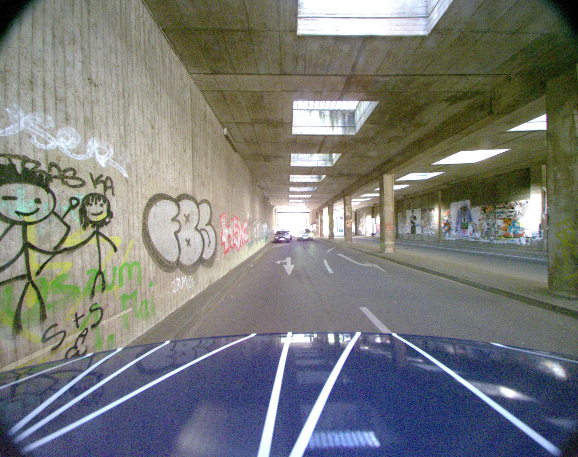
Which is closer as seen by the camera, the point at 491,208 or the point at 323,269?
the point at 323,269

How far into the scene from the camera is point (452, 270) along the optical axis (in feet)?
22.4

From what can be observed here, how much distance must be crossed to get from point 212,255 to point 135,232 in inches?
115

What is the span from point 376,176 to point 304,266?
257 inches

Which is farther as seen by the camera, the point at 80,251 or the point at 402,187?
the point at 402,187

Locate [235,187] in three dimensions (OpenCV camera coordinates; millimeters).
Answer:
(-2274, -1818, 8491)

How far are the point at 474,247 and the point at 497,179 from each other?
4.52 m

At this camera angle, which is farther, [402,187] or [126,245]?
[402,187]

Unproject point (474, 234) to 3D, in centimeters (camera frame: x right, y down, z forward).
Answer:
(1325, 26, 1461)

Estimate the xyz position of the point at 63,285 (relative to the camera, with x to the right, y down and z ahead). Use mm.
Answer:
(-2139, 517, 1916)

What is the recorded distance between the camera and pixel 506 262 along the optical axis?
8.62 metres

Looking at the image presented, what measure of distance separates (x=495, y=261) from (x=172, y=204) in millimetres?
12522

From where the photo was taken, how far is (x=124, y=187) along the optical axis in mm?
2664

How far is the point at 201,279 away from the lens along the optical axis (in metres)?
4.94

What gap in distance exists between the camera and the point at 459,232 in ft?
52.2

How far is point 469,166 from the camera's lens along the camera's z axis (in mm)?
11384

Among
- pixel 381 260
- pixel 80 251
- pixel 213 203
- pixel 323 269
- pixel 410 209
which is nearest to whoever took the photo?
pixel 80 251

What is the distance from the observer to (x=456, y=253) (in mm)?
11928

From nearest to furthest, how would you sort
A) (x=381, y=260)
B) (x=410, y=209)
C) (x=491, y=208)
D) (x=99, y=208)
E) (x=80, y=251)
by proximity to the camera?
(x=80, y=251)
(x=99, y=208)
(x=381, y=260)
(x=491, y=208)
(x=410, y=209)

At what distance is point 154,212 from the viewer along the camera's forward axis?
324 centimetres

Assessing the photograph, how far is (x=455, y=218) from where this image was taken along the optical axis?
16.2 meters

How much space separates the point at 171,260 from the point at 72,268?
163 cm

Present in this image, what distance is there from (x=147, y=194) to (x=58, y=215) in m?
1.27
